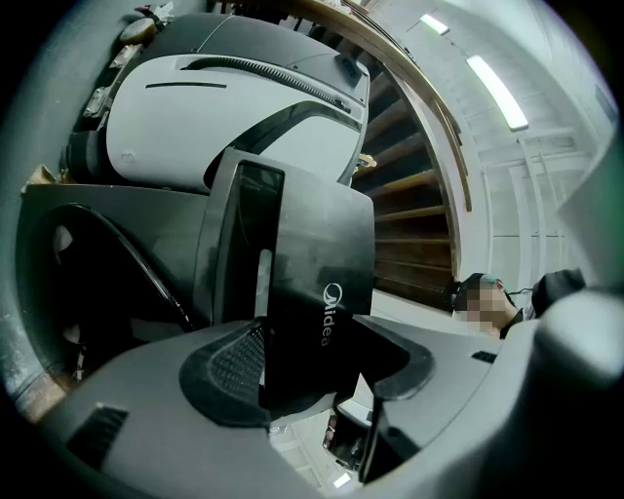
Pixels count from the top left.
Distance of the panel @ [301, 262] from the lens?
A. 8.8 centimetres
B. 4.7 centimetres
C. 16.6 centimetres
A
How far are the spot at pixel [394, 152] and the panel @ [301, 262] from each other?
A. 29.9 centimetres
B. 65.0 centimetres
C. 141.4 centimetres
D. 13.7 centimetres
C
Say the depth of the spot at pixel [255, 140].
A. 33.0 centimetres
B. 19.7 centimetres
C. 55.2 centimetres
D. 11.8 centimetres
A
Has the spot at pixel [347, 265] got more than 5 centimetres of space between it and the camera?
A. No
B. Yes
B
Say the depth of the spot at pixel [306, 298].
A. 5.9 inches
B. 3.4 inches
B
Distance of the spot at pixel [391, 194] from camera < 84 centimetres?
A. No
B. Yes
A
